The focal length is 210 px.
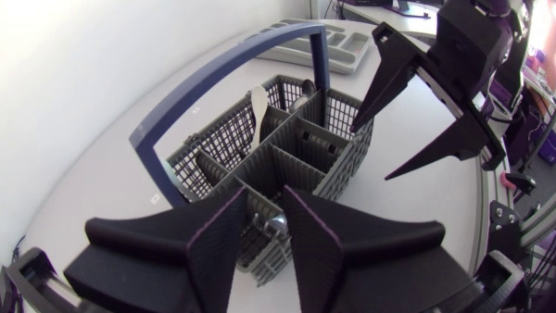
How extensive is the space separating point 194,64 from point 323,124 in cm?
57.1

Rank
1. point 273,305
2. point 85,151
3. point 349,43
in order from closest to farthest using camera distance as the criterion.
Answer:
point 273,305 → point 85,151 → point 349,43

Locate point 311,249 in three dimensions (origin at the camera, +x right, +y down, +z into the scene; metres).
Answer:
(0.012, 0.032, 0.067)

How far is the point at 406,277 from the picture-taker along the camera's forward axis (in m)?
0.036

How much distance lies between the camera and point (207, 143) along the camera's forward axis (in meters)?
0.242

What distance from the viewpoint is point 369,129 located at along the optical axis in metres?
0.244

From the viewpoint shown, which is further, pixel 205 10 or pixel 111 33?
pixel 205 10

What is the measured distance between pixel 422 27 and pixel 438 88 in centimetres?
113.8

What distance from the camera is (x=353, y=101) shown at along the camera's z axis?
24.5 centimetres

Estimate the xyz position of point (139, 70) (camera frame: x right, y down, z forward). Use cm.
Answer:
(-43.3, -26.5, 51.5)

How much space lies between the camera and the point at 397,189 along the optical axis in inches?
11.13

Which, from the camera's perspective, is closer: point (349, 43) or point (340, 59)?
point (340, 59)

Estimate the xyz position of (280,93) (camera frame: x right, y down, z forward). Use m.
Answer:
(0.004, -0.094, 0.306)

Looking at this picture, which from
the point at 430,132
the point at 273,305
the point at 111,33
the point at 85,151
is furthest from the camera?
the point at 85,151

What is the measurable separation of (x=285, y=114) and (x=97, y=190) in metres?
0.437

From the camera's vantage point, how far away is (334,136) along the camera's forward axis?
0.225 meters

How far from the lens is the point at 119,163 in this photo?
1.249ft

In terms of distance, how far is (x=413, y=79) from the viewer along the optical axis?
0.458m

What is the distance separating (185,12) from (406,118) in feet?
2.442

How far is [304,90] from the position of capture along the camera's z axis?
0.269m

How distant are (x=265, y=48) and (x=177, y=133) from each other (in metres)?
0.345

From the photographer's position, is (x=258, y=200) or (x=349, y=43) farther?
(x=349, y=43)

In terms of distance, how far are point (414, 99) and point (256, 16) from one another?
81.8 cm
